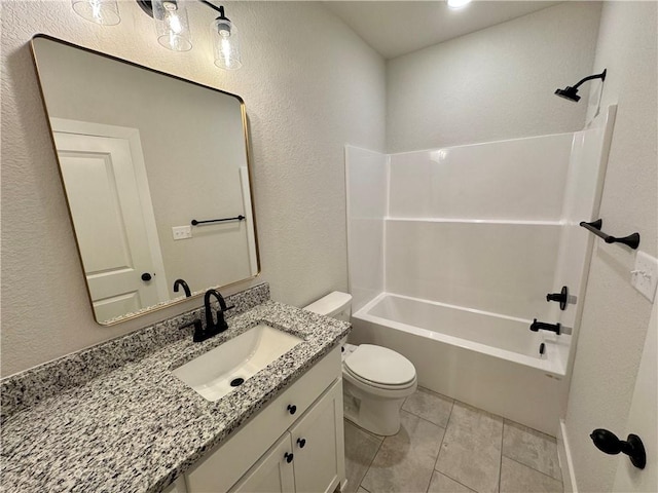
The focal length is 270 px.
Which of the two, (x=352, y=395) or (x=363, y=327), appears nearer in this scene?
(x=352, y=395)

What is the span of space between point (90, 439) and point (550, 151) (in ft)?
9.07

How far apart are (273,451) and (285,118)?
1533 mm

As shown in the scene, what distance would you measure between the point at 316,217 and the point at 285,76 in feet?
2.69

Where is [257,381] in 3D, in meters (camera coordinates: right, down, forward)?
(-0.22, 0.42, 0.84)

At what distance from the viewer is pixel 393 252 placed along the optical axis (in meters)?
2.66

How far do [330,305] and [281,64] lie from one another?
1.45 metres

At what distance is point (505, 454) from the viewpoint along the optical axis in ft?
4.96

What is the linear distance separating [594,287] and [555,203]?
3.27ft

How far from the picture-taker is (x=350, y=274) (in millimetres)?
2193

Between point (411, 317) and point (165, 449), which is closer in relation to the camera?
point (165, 449)

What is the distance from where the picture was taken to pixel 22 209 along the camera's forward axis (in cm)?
74

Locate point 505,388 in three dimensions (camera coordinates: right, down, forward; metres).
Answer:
(1.12, 0.91, 1.70)

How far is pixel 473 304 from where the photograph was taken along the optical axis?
2.34 metres

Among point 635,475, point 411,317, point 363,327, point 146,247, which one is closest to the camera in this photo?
point 635,475

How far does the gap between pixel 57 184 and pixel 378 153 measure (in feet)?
7.28

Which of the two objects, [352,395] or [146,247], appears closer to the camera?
[146,247]

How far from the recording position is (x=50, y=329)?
809 millimetres

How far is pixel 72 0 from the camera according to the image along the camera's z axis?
29.5 inches

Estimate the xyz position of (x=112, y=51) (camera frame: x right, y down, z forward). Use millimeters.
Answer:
(-719, -647, 888)

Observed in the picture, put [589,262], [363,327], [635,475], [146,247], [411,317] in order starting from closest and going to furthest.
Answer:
[635,475] < [146,247] < [589,262] < [363,327] < [411,317]

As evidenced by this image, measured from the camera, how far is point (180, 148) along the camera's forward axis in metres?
1.11

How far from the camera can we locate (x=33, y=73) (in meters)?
0.75
